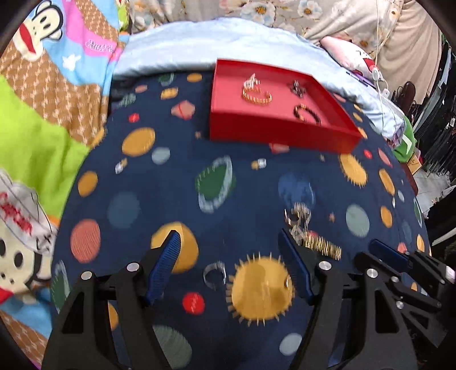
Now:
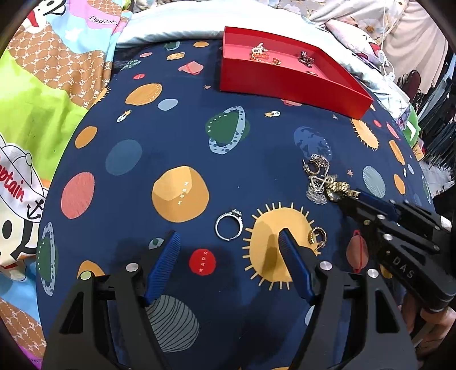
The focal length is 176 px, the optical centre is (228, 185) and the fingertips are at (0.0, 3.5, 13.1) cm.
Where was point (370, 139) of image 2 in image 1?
[358, 175]
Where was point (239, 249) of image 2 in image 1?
[223, 294]
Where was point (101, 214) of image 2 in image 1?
[108, 261]
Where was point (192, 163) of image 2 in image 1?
[183, 219]
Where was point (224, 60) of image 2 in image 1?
[211, 114]
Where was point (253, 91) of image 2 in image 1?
[241, 139]
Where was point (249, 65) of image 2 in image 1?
[237, 117]
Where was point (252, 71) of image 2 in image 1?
[240, 123]
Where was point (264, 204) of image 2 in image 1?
[245, 254]
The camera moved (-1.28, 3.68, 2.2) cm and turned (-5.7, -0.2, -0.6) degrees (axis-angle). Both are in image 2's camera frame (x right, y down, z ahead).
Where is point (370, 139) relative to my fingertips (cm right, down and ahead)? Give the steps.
Same point in image 1: (358, 175)
Lens distortion: too large to triangulate
Depth by eye ≈ 20.8 cm
Right of the camera ≈ 23.1 cm
Down from the camera ≈ -7.5 cm
Offset = (right, down, depth) − fingertips = (23.1, -7.5, 20.8) − (0.0, 3.5, 13.1) = (23.1, -11.0, 7.7) cm
Is that point where the fingertips would close? no
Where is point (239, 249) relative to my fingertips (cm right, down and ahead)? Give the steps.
Same point in image 1: (223, 294)
Lens distortion: too large to triangulate
Depth by eye ≈ 12.2 cm
Right of the camera ≈ 0.9 cm
Down from the camera ≈ 4.7 cm
Offset = (right, down, depth) − fingertips = (0.9, 4.7, 12.2) − (0.0, 3.5, 13.1) = (0.9, 1.2, -0.9) cm
Is that point where the fingertips would close? yes
